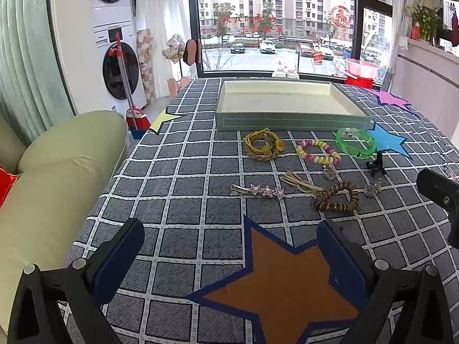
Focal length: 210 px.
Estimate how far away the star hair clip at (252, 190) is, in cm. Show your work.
Physical size ~ 6.2 cm
Edges: (231, 188), (284, 193)
Size in the image = sqrt((284 - 231)**2 + (193 - 188)**2) = 53 px
Depth = focal length * physical size / size in the image = 210 * 6.2 / 53 = 24.6 cm
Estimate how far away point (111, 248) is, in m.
0.073
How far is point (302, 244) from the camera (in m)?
0.177
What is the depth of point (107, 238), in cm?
18.5
